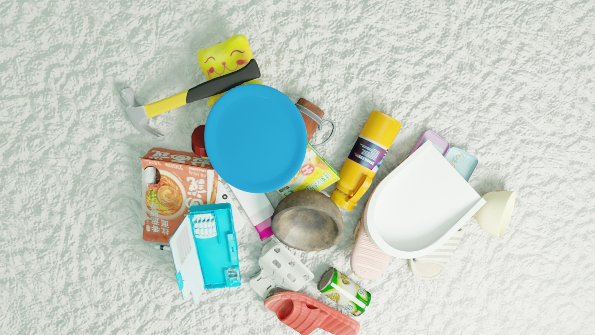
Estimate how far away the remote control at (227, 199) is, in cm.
100.6
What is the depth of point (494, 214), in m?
0.990
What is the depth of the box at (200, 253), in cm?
94.7
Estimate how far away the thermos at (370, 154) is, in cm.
98.1
